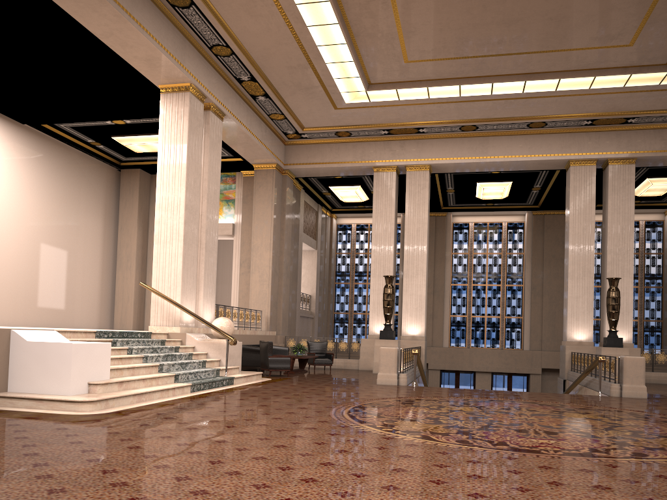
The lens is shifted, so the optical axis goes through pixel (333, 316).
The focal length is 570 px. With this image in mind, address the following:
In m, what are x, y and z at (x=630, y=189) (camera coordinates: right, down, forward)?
(8.44, -3.59, 16.32)

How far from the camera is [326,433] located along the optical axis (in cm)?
597

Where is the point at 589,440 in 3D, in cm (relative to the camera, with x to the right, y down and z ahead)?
(273, 133, 612)

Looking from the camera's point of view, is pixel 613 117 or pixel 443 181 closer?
pixel 613 117

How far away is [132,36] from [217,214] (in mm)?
4436

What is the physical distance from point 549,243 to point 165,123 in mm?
16340

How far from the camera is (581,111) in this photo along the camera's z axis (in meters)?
15.5

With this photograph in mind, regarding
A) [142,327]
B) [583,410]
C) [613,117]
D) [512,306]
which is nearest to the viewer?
[583,410]

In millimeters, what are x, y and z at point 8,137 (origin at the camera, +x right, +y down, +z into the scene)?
(-8364, -4591, 14782)

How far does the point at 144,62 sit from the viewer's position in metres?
11.5

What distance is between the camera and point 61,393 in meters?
7.24

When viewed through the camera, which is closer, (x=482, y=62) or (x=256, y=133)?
(x=482, y=62)

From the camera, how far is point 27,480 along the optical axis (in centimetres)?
377

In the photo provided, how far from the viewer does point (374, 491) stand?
12.4ft

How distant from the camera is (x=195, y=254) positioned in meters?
12.9

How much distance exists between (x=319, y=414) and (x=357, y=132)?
12.2m

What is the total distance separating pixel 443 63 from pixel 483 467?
37.2 feet

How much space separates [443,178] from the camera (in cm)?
1960

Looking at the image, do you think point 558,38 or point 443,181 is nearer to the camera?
point 558,38

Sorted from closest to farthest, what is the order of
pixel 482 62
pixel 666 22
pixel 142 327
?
pixel 666 22
pixel 482 62
pixel 142 327

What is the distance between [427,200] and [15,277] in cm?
1181

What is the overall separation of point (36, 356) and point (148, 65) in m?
7.02

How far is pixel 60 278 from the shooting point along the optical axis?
16788 millimetres
